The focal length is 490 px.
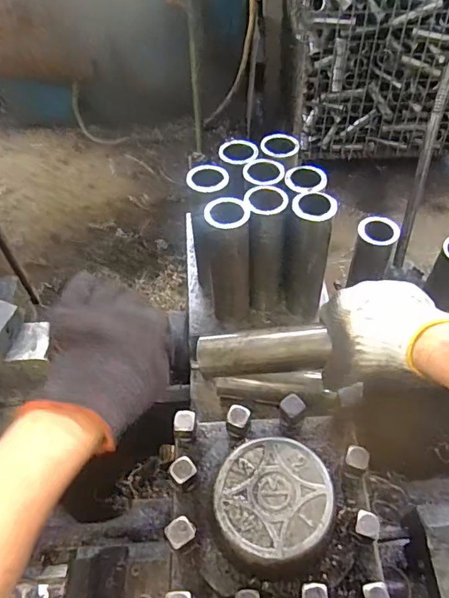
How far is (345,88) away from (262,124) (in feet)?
1.863

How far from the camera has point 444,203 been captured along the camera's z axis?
2004 mm

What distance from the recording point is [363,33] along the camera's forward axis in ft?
5.576

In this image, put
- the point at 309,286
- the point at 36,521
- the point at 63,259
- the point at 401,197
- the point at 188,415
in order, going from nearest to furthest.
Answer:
the point at 36,521 → the point at 188,415 → the point at 309,286 → the point at 63,259 → the point at 401,197

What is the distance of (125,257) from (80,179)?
1.866 ft

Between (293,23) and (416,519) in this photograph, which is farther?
(293,23)

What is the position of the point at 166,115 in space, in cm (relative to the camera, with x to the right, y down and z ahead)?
(-26.7, -85.4, 232.8)

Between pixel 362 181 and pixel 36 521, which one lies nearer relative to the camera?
pixel 36 521

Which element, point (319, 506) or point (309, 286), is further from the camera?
point (309, 286)

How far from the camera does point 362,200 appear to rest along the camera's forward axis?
88.59 inches

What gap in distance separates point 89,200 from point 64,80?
56.6cm

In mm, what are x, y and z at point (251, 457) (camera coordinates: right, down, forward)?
(20, 114, 350)

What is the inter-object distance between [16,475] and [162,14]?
2.206 meters

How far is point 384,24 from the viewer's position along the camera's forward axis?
167.0cm

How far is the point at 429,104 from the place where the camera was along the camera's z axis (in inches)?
73.63

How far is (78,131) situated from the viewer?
94.43 inches

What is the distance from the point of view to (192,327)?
62.3 cm

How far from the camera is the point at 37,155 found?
2323mm

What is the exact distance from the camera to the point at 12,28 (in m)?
2.077

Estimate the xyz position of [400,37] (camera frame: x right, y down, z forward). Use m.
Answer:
(0.615, -0.913, 1.692)

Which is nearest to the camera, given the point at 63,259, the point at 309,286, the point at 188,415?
the point at 188,415

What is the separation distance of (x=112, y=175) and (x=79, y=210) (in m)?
0.208

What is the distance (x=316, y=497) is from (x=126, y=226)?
1776 mm
